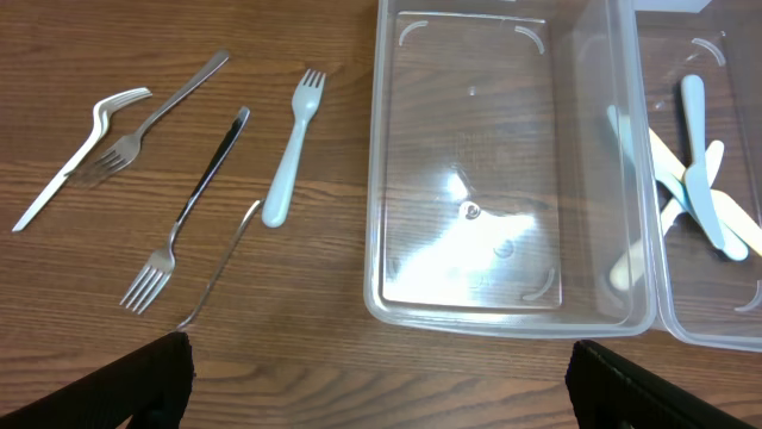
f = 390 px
> Pushing the white plastic utensil at pixel (692, 85) rightward: does that bring it nearer the image centre?
no
> Answer false or true: the pale utensil at pixel (112, 103) is to the right of the white plastic utensil at pixel (692, 85).
false
